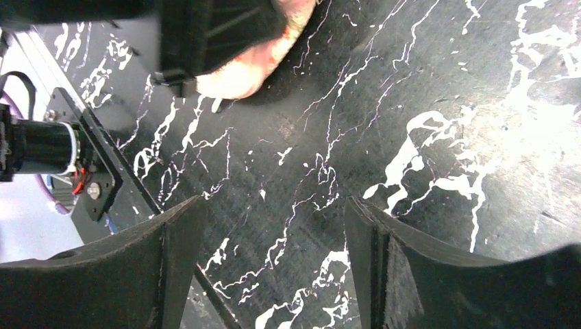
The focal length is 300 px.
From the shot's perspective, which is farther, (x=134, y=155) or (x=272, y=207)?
(x=134, y=155)

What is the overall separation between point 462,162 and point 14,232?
643 millimetres

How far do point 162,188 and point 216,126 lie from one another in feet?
0.296

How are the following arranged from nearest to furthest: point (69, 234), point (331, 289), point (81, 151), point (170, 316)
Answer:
point (170, 316) → point (331, 289) → point (81, 151) → point (69, 234)

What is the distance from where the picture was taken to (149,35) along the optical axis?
111 mm

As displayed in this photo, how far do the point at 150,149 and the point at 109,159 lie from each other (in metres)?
0.077

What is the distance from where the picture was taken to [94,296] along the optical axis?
61 mm

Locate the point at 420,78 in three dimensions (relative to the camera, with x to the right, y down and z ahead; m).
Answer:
(0.076, -0.052, 0.173)

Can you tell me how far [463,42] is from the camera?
0.162 meters

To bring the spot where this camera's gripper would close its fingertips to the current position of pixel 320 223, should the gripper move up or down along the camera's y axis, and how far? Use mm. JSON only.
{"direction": "down", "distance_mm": 21}

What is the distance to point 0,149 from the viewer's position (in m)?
0.285

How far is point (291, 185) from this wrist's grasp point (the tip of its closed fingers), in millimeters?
68

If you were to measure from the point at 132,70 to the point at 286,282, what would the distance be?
0.272 m

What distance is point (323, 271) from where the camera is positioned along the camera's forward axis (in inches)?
7.97

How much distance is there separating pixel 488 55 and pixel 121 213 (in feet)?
1.177

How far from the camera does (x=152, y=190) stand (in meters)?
0.298

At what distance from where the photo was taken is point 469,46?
16.1cm

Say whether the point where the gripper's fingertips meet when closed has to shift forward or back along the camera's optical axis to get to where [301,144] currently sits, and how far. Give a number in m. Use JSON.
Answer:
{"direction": "forward", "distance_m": 0.064}

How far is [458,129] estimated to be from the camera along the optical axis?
6.42 inches

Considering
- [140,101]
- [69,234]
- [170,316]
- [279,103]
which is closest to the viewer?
[170,316]

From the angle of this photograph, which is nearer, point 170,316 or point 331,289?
point 170,316

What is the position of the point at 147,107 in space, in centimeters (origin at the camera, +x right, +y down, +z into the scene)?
(-14.7, -6.2, 30.4)

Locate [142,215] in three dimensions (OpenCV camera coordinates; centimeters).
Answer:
(-15.6, 5.0, 31.1)

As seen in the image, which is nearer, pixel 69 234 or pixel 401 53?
pixel 401 53

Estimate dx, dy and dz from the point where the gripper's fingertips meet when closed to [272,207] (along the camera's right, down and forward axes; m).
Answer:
(-0.006, 0.013, 0.075)

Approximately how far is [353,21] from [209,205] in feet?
0.595

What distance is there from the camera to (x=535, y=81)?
14.6 centimetres
